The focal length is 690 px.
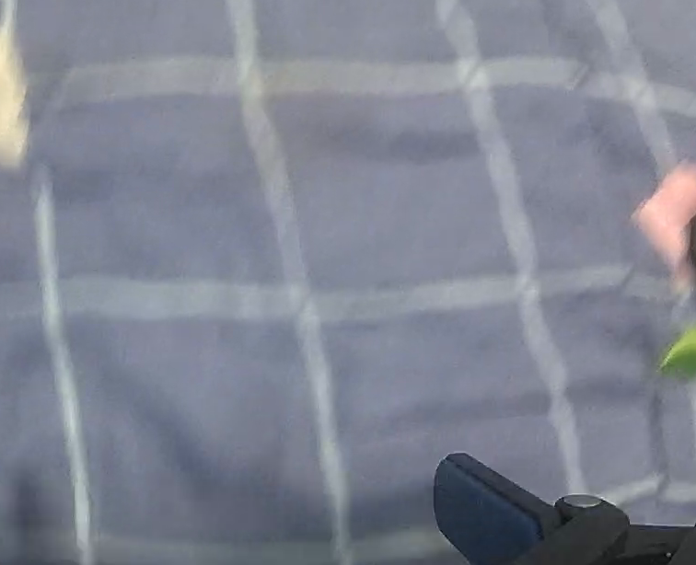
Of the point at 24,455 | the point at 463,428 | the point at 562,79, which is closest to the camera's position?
the point at 24,455

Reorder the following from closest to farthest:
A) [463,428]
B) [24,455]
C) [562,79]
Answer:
1. [24,455]
2. [463,428]
3. [562,79]

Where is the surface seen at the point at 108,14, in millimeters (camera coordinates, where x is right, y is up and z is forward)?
(-71, 84, 192)

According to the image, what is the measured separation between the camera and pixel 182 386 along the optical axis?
0.587ft

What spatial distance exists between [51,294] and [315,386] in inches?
3.04

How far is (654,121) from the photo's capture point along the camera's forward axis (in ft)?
0.739

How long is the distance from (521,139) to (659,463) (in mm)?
113

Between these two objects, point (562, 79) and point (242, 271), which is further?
point (562, 79)

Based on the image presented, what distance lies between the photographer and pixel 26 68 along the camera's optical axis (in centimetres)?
18.5

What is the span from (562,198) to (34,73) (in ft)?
0.550

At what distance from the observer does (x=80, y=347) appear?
0.176m

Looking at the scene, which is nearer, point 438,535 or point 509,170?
point 438,535

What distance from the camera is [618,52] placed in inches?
8.95

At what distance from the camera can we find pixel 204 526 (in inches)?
6.83

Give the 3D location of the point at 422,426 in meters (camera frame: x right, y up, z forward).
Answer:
(0.021, -0.040, 0.189)

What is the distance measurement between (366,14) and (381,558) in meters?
0.163

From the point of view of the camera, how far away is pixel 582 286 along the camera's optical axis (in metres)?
0.209

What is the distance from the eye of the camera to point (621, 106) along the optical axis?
0.733 feet

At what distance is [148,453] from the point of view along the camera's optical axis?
0.174 metres

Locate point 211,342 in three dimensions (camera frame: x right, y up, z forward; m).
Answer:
(-0.037, -0.016, 0.182)

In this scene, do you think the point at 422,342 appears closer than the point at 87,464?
No

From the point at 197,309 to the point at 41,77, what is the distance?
8.5cm

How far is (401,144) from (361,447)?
89 millimetres
